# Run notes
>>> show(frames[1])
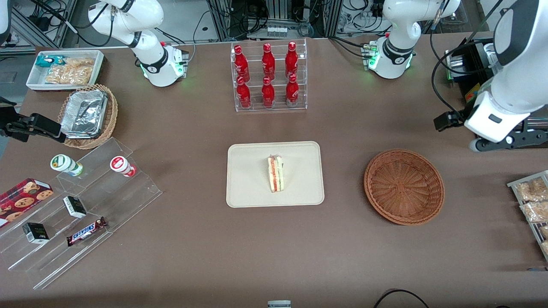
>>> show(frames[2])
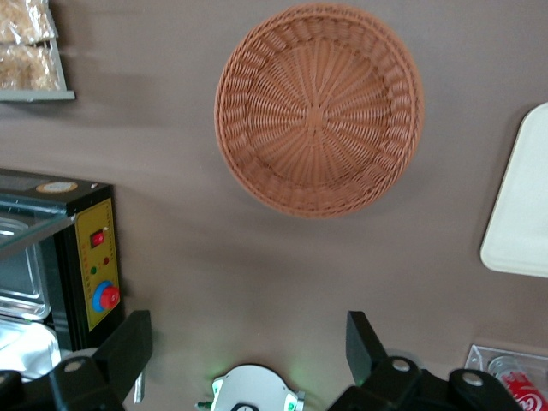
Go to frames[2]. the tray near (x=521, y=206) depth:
20.2 inches
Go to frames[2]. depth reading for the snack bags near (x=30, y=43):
20.5 inches
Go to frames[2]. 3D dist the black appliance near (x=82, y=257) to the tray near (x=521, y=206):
28.1 inches
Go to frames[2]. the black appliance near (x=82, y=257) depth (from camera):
21.7 inches
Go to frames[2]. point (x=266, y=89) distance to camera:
20.0 inches
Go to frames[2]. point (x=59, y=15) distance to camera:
21.0 inches
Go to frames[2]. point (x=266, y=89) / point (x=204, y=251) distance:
12.5 inches
